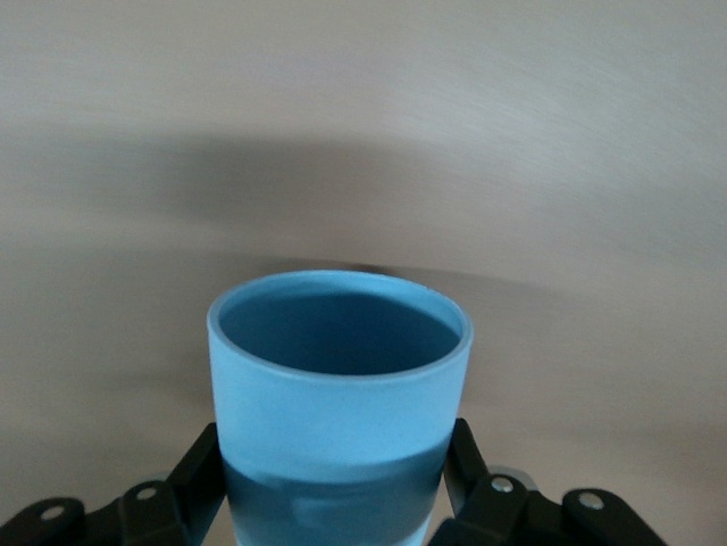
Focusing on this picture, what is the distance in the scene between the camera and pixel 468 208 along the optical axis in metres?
0.162

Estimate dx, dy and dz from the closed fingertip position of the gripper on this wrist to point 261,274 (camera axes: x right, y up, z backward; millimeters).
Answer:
(-31, 60, -11)

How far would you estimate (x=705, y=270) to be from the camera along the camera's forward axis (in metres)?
0.162

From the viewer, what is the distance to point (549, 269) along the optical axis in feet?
0.549

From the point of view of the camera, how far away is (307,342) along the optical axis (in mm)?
160

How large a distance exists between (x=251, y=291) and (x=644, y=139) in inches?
5.60

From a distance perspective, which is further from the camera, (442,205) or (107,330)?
(107,330)

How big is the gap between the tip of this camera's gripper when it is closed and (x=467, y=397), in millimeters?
59

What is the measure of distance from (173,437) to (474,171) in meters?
0.174

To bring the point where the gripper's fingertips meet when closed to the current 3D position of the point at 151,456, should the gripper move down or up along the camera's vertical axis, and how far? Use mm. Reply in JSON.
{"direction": "down", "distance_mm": 25}

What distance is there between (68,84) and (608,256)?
20.7cm

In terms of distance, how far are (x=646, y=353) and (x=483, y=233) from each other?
8.3cm

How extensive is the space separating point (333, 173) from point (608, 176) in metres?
0.098

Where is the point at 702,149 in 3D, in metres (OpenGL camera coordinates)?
(0.116, 0.043, -0.150)

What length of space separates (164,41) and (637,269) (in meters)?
0.189

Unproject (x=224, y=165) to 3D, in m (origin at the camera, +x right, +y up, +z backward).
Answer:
(-0.052, 0.040, -0.162)

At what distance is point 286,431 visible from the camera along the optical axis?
103mm

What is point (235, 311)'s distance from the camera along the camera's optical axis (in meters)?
0.135

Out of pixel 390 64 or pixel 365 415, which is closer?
pixel 365 415

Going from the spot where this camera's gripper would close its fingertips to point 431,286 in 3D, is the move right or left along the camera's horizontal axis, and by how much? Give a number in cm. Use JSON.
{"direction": "right", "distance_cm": 3.6}

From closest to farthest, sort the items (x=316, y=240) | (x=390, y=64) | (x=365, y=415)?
(x=365, y=415) < (x=390, y=64) < (x=316, y=240)

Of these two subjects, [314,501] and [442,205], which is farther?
[442,205]

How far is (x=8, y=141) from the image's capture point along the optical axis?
0.536 feet

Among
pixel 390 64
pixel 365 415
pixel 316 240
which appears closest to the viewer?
pixel 365 415

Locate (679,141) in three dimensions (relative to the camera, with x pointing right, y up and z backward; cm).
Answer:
(10.7, 4.6, -14.9)

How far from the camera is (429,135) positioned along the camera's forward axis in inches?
6.09

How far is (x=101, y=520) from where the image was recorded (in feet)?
0.347
